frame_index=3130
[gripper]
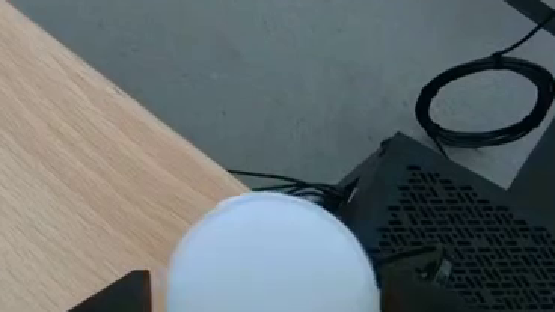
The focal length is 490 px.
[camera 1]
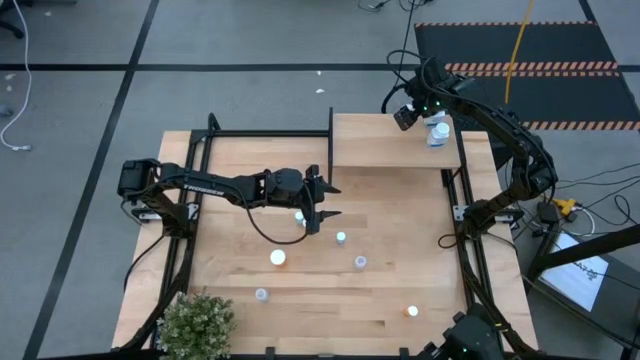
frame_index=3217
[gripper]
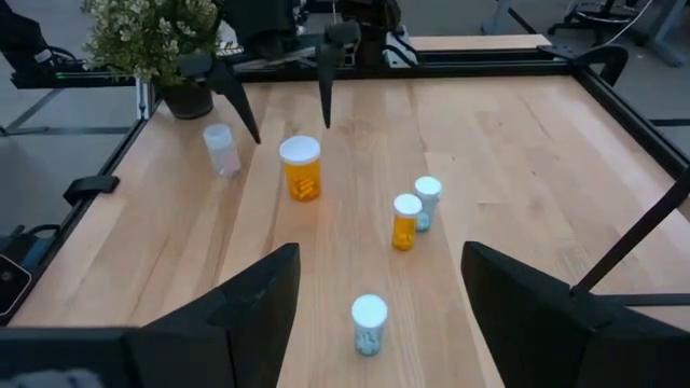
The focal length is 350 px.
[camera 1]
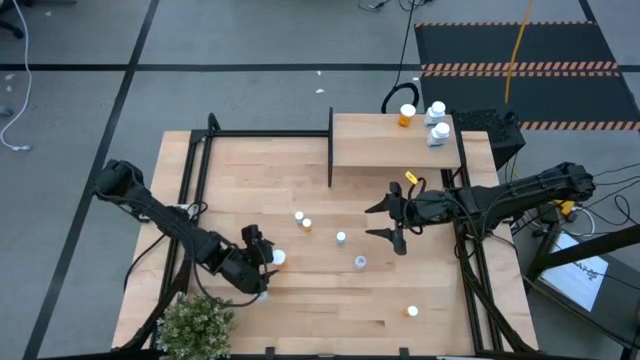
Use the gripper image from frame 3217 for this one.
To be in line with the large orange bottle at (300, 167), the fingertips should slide 6.1cm left.
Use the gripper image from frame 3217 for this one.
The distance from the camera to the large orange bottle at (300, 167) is 37.8cm.
